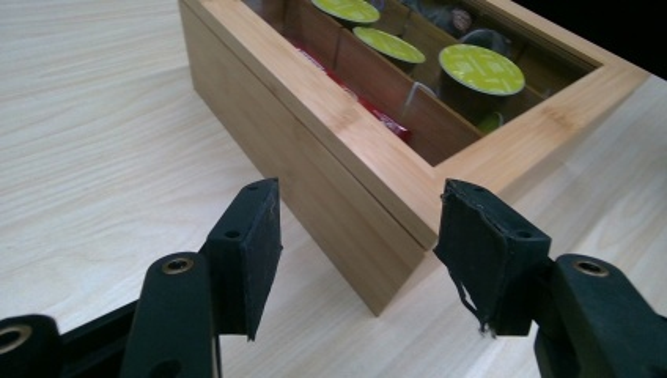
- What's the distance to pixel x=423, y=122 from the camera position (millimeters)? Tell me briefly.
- Relative to the camera, pixel x=423, y=122 sits at a depth of 204 mm.
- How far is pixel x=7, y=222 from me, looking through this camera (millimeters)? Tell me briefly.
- Along the camera's viewing axis, pixel x=7, y=222 is 188 mm out.
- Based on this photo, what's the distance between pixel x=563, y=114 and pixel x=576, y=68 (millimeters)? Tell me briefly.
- Pixel x=563, y=114 and pixel x=576, y=68 are 92 mm apart.
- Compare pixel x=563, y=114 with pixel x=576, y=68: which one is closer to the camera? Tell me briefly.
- In the depth comparison of pixel x=563, y=114 and pixel x=576, y=68, the closer one is pixel x=563, y=114.
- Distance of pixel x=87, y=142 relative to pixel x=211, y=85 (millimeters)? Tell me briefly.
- Pixel x=87, y=142 lies at a distance from pixel x=211, y=85 of about 92 mm.
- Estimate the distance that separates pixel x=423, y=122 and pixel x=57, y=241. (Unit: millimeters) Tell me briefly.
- From pixel x=423, y=122 to pixel x=57, y=241 it is 218 mm.
